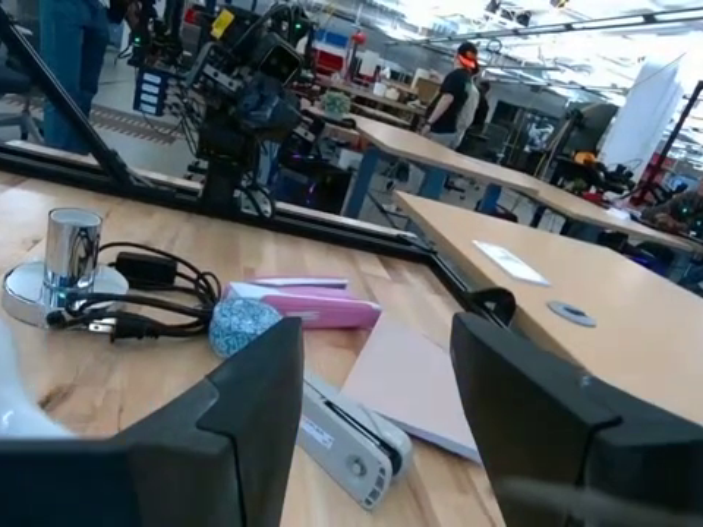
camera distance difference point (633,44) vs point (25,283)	383.4 cm
